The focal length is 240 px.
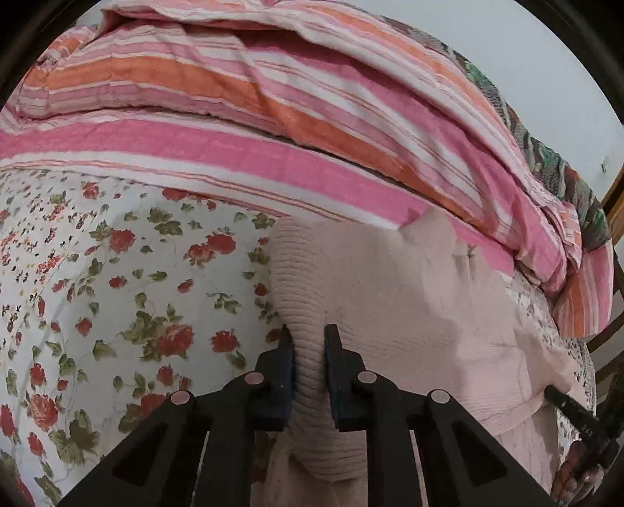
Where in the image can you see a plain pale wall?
[546, 58]

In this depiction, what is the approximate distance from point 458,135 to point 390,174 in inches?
3.95

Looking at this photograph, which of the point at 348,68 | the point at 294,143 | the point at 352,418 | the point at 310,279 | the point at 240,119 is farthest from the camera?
the point at 294,143

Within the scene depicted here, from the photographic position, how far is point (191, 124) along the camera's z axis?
0.680 feet

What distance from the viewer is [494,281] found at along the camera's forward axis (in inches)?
9.59

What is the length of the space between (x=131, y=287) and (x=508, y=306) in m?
0.393

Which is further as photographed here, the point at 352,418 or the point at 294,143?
the point at 294,143

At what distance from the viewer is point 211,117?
222 millimetres

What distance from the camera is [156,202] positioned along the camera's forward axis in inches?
6.00

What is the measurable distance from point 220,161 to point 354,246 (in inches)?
5.65

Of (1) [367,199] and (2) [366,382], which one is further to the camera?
(1) [367,199]

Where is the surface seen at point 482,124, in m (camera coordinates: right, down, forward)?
(0.208, -0.174, 0.189)

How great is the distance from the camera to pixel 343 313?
0.476ft

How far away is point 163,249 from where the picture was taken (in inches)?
5.23

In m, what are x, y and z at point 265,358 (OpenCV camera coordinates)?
(-0.016, 0.034, 0.088)

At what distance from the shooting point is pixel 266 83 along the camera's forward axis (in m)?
0.174

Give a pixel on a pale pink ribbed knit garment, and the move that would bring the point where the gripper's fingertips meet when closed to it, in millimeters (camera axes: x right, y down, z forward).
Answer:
(410, 312), offset (76, -4, 35)

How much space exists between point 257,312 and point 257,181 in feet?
0.398

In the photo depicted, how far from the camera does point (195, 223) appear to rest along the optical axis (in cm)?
15.6
